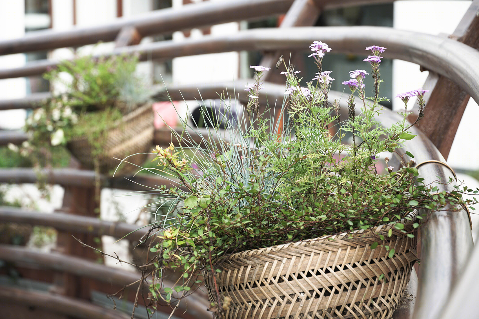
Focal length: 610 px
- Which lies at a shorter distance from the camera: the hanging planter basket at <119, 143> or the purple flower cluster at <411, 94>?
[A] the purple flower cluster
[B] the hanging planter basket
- A
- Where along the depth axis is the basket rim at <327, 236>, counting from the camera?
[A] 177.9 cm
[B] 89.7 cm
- B
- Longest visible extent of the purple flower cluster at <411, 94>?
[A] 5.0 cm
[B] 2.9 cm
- A
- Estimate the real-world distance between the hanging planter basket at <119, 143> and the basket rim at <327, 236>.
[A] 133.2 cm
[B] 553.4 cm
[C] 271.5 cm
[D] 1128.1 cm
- A
